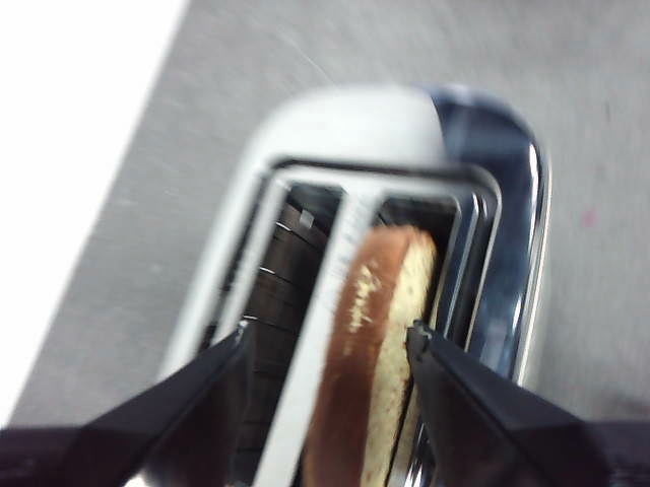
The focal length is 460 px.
straight-line distance the surface at (148, 425) to the slice located at (371, 345)	0.100 meters
Euclidean distance the surface at (250, 39) to the surface at (549, 254)	0.446 meters
the slice located at (371, 345) z distance from camera	0.153 meters
closest to lens, the surface at (148, 425) or the surface at (326, 308)	the surface at (148, 425)
foreground pick, the surface at (437, 329) vs the surface at (549, 254)	the surface at (437, 329)
